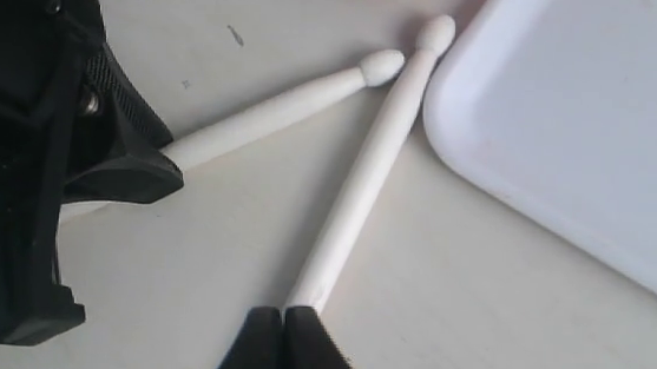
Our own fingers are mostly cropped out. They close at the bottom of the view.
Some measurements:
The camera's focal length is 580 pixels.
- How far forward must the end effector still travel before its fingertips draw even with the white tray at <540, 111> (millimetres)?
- 122 mm.
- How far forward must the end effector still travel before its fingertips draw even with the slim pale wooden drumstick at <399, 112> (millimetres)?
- 132 mm.
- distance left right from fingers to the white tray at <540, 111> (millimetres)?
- Right: 102 mm.
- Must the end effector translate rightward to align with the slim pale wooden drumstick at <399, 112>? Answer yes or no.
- Yes.
